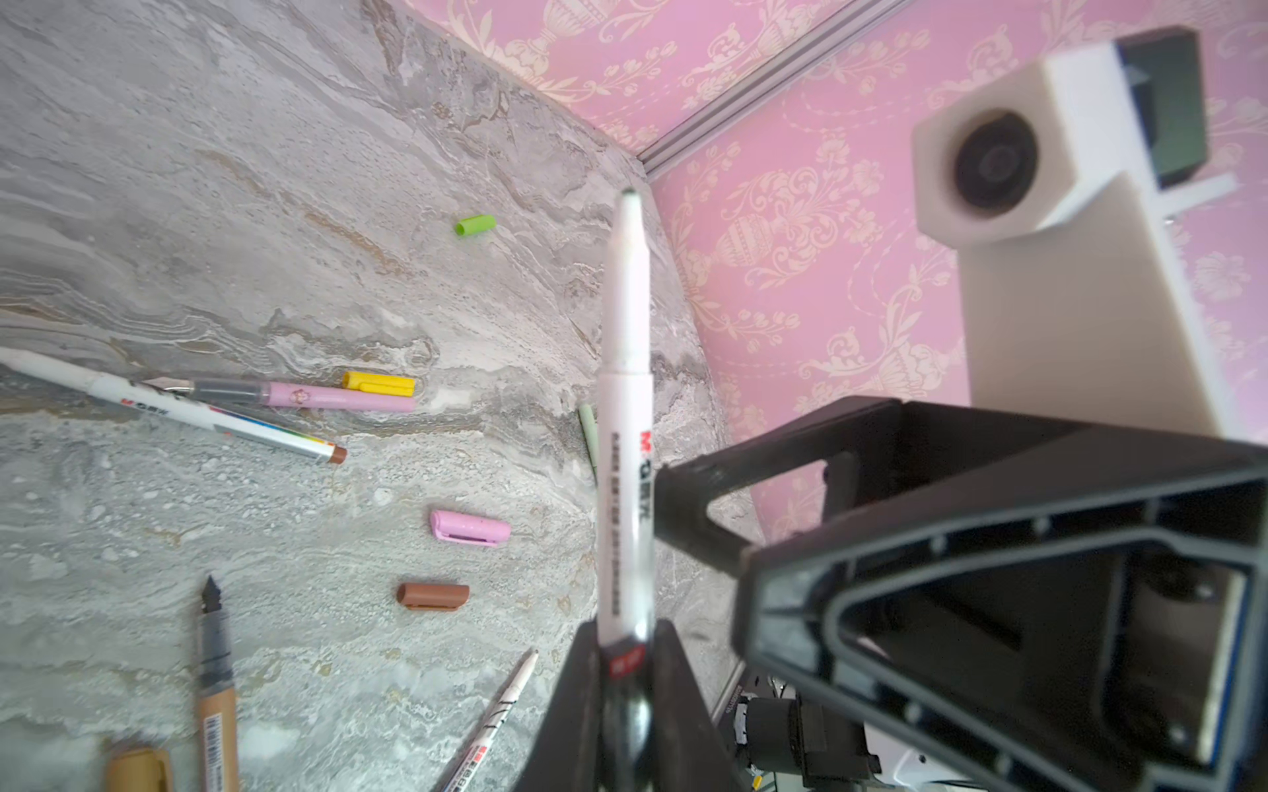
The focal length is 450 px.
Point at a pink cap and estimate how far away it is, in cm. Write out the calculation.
Pixel: (471, 528)
Opposite edges: (429, 522), (509, 537)
Size in pixels = sqrt((509 - 429)^2 + (537 - 522)^2) = 81 px
Actual size: about 5.7 cm
Depth = focal length * actual size / size in pixels = 450 * 5.7 / 81 = 31.7 cm
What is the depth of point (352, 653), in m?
0.236
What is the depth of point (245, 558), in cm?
21.3
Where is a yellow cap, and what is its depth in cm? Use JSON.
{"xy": [378, 383], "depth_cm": 28.0}
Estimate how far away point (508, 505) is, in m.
0.345
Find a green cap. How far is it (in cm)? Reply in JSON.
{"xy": [474, 225], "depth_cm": 39.2}
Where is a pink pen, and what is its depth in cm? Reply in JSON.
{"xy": [322, 396], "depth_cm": 25.2}
